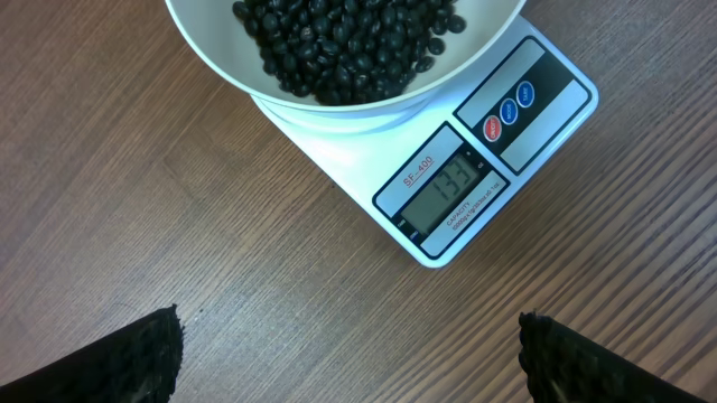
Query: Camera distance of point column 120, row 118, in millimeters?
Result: 269 millimeters.
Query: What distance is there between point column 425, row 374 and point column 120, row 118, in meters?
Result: 0.284 meters.
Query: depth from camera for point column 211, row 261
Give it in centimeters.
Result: 25.5 centimeters.
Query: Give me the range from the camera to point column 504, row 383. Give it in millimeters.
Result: 232 millimeters.
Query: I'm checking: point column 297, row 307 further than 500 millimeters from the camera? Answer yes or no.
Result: No.
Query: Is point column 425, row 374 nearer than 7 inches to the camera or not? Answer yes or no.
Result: No.
